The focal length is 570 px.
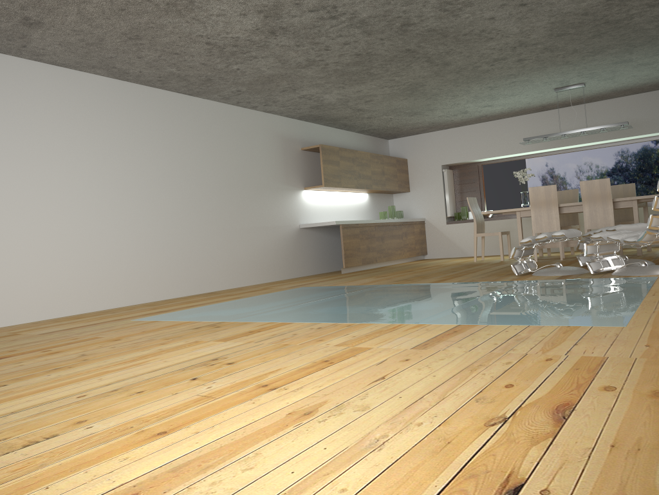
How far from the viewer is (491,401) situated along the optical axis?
1712mm

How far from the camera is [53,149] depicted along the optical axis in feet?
18.1

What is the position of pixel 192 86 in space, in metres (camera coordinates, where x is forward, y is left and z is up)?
(6.67, 1.60, 1.69)

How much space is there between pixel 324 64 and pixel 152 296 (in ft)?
10.5

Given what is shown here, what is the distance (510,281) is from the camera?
17.6 feet

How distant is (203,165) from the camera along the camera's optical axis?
7172 mm

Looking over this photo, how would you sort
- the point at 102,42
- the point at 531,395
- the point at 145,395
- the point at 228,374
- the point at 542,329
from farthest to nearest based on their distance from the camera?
the point at 102,42 > the point at 542,329 > the point at 228,374 > the point at 145,395 > the point at 531,395

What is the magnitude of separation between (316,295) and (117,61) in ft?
9.91

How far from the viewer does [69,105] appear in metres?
5.70

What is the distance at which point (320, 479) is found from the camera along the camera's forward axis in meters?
1.26

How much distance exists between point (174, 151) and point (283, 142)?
218cm

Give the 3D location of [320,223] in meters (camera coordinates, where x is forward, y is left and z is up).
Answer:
(8.58, 0.13, 0.10)

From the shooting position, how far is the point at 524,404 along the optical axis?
5.45 feet

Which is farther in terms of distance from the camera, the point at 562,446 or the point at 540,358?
the point at 540,358

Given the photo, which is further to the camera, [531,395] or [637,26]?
[637,26]

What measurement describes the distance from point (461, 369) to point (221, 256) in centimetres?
551

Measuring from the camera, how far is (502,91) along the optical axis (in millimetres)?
8228

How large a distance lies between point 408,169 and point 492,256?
2421 mm

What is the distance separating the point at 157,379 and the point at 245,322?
62.2 inches

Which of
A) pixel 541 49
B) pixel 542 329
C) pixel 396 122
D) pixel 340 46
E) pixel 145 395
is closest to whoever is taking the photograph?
pixel 145 395

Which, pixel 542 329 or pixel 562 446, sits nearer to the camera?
pixel 562 446

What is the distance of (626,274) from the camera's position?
197 inches

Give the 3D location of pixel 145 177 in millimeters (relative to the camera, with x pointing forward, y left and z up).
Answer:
(6406, 2070, 592)
